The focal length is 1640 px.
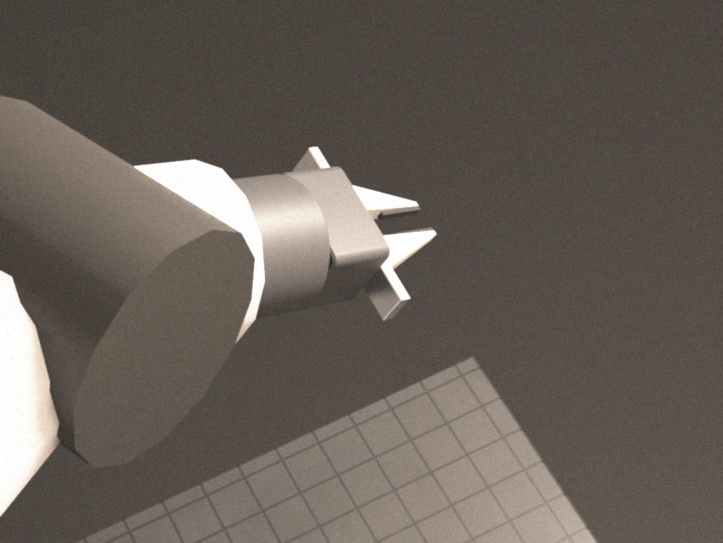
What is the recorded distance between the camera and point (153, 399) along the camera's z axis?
2.035 feet

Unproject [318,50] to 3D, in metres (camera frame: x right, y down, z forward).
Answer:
(-0.058, -0.294, 2.180)

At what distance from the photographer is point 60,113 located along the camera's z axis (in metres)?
2.126

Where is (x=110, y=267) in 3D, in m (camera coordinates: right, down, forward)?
(-0.088, -0.001, 0.571)

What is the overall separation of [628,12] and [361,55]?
36.7 cm

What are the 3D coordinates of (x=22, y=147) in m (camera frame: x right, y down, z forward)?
(-0.125, -0.046, 0.606)

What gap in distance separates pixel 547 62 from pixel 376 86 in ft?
0.747

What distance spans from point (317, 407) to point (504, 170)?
0.411 m

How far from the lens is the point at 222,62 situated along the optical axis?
2.171 metres

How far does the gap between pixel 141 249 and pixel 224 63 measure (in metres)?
1.620

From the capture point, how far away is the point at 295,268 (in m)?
0.675

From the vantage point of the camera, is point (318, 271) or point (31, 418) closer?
point (31, 418)

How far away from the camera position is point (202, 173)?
25.74 inches

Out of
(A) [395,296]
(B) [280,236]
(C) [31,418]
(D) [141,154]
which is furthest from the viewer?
(D) [141,154]

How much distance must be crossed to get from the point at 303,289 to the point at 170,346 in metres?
0.091

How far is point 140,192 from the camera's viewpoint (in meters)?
0.600

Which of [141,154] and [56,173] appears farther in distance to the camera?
[141,154]

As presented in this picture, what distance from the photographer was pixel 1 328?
1.864 feet

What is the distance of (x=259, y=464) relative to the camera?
3.343ft

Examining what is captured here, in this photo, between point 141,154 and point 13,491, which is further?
point 141,154

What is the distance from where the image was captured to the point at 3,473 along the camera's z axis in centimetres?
56.2

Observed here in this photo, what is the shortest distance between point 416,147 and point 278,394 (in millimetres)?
398

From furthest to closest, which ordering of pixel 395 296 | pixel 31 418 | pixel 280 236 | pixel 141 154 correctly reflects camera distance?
1. pixel 141 154
2. pixel 395 296
3. pixel 280 236
4. pixel 31 418
